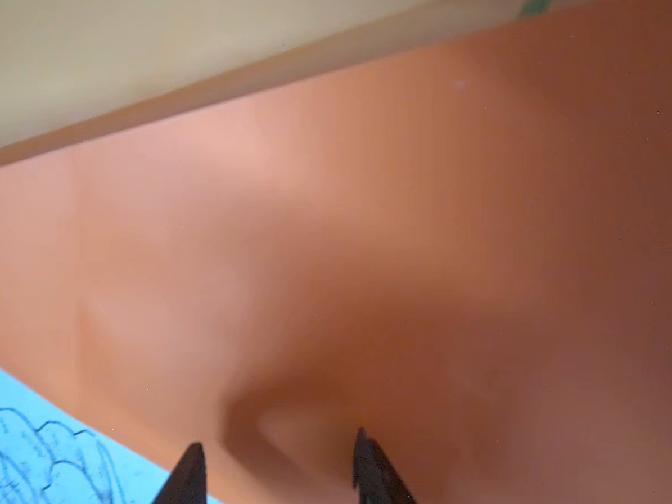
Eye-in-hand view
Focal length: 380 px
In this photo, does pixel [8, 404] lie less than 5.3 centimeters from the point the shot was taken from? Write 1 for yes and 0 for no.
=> 0
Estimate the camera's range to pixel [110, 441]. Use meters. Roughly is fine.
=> Pixel [110, 441] sits about 0.13 meters away.
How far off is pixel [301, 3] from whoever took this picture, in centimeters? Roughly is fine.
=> Close to 10 centimeters.
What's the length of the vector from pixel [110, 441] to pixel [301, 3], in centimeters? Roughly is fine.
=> About 15 centimeters.
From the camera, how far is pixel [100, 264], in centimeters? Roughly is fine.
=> About 11 centimeters.
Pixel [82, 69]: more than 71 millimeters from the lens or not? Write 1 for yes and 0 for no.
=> 1
